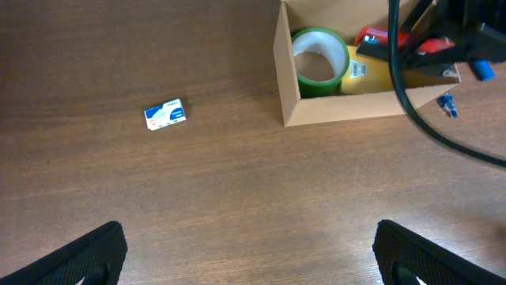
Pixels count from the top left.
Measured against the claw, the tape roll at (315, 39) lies right.
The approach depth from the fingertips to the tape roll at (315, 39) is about 32.9 cm.
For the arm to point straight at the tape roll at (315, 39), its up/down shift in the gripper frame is 4.3 cm up.
